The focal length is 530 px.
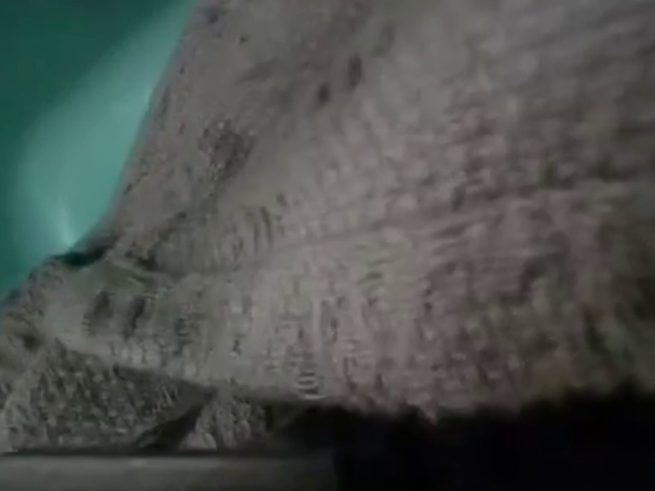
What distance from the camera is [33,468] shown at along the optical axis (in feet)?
0.121

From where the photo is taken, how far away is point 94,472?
0.037 meters

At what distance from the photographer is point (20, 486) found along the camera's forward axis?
3.8 cm

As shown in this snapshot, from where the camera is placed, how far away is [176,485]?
36mm
